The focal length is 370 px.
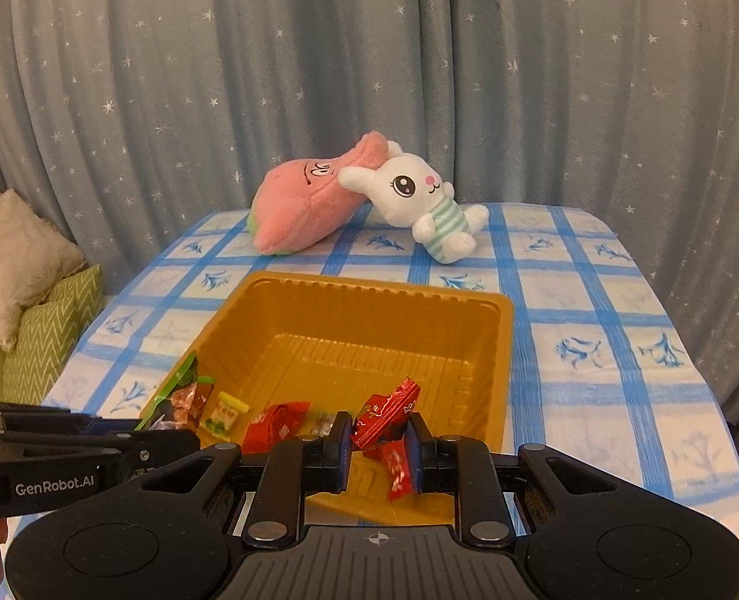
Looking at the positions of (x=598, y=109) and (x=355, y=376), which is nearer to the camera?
(x=355, y=376)

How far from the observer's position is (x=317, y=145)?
2.457ft

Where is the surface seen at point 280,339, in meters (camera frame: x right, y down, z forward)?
(-0.098, 0.043, 0.409)

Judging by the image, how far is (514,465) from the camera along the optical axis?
0.083 m

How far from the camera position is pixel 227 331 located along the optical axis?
1.162ft

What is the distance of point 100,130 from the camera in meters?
0.695

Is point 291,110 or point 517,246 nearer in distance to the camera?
point 517,246

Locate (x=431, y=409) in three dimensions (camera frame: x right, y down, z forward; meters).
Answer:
(0.054, 0.094, 0.316)

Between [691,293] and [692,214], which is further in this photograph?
[691,293]

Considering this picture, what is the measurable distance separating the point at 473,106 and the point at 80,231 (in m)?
1.135

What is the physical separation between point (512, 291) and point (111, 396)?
0.502 m

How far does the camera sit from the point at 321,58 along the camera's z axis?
64.5 centimetres

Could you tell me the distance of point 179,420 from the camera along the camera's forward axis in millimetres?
181

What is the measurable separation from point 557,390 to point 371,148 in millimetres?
363

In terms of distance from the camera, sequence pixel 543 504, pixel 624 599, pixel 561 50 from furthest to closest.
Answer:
pixel 561 50 → pixel 543 504 → pixel 624 599

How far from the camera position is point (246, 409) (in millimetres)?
328

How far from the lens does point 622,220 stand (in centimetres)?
66.7

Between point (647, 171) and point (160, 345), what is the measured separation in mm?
899

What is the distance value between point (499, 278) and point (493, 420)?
27.6 centimetres

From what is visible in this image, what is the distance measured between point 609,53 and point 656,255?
17.54 inches

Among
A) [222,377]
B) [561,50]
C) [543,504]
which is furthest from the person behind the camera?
[561,50]

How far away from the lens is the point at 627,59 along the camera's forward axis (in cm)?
47.6

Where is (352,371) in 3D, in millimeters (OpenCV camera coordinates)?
(-16, 69, 361)
